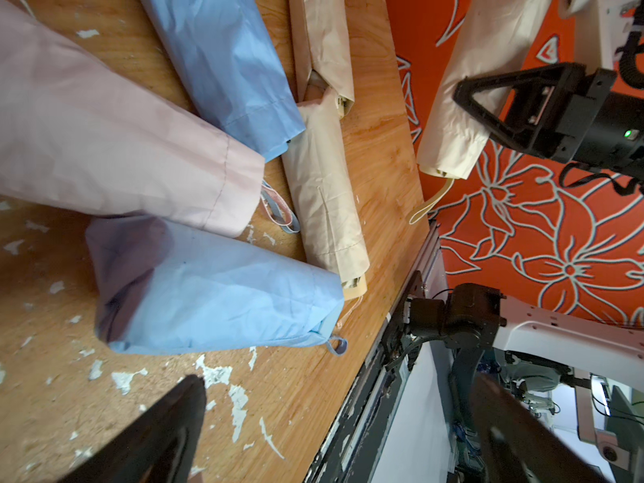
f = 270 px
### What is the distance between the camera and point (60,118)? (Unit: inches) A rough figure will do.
Roughly 4in.

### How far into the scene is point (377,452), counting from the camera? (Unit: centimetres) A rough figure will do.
Roughly 39cm.

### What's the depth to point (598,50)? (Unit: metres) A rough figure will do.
Roughly 0.21m.

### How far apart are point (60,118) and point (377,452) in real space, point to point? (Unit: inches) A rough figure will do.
Roughly 18in.

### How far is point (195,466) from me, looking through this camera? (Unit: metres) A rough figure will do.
Roughly 0.19m.

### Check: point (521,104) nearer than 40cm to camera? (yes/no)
Yes.

